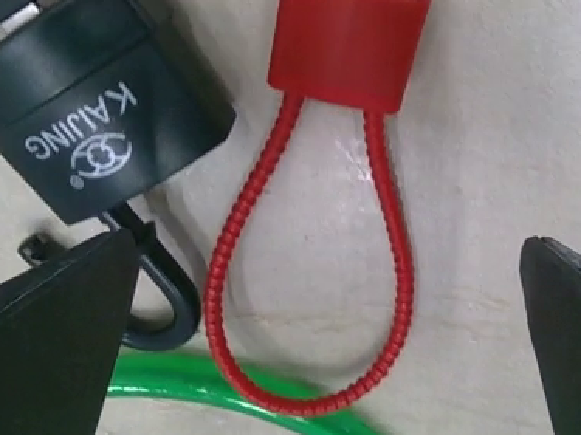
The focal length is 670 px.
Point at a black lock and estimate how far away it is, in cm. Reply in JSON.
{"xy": [93, 98], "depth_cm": 15.1}
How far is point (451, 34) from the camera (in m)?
0.170
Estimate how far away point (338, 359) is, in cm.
21.3
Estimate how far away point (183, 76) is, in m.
0.156
